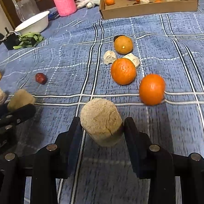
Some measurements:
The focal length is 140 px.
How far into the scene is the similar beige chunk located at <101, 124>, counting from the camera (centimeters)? That's 10.6 centimeters.
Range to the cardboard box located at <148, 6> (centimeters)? It's 32.5 centimeters away.
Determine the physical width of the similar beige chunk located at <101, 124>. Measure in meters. Close to 0.042 meters.
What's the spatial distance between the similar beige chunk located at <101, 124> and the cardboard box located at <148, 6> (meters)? My estimate is 0.348 meters.
